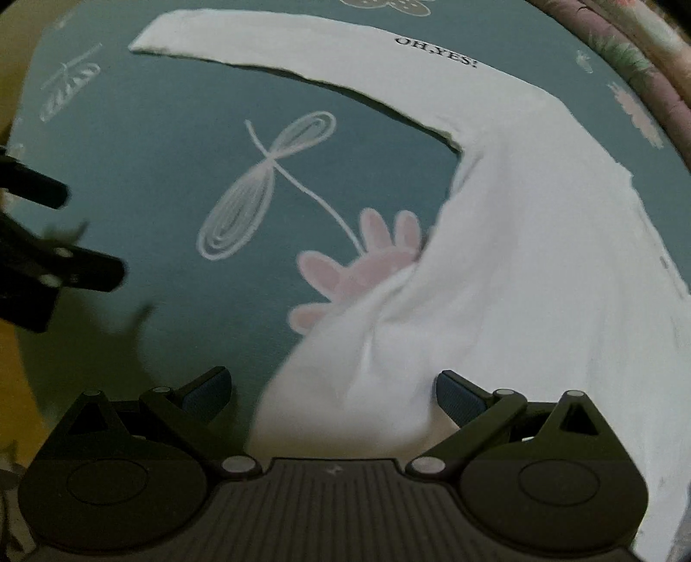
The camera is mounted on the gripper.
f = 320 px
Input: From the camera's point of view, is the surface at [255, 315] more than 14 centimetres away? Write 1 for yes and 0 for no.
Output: 1
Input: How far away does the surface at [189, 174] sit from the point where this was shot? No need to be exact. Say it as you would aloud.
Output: twenty centimetres
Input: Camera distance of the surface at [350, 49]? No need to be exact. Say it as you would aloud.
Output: twenty-five centimetres
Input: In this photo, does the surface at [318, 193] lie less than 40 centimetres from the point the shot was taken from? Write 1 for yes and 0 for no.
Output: 1
